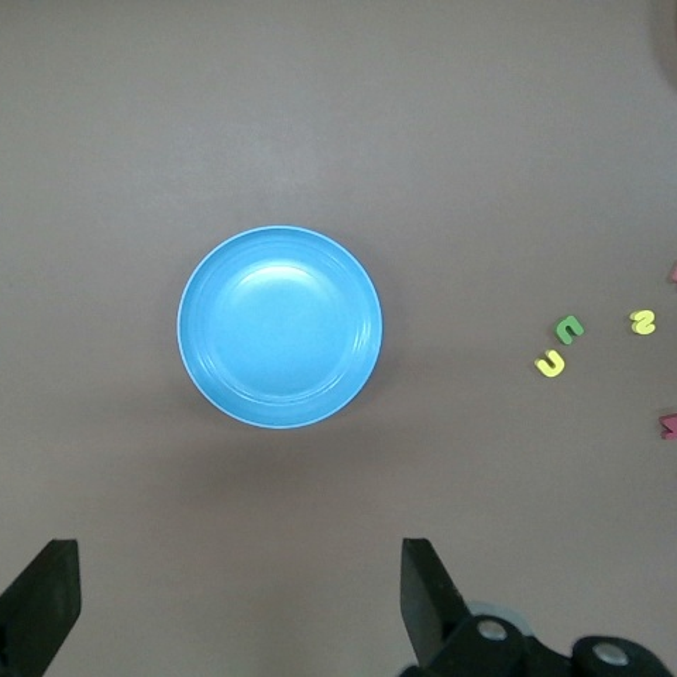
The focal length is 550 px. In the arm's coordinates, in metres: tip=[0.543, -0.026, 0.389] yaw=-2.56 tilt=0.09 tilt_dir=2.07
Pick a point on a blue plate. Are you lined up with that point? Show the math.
Blue plate: pixel (279, 313)
Spot straight below the gripper: (269, 337)
Gap right in the image ~ 0.012 m
Gap up in the image ~ 0.023 m
Image right, in the arm's axes = (cos(yaw), sin(yaw)) = (cos(-2.56), sin(-2.56)) = (-0.836, -0.549)
Image up, in the arm's axes = (-sin(yaw), cos(yaw)) = (0.549, -0.836)
Move = gap right * image right + gap up * image up = 0.012 * (-0.836, -0.549) + 0.023 * (0.549, -0.836) = (0.003, -0.026) m
Target = tip + move = (0.543, -0.026) + (0.003, -0.026) = (0.546, -0.052) m
Length of the move = sqrt(0.003**2 + (-0.026)**2) = 0.026 m
Lined up (within 0.02 m)? 0.026 >= 0.02, so no
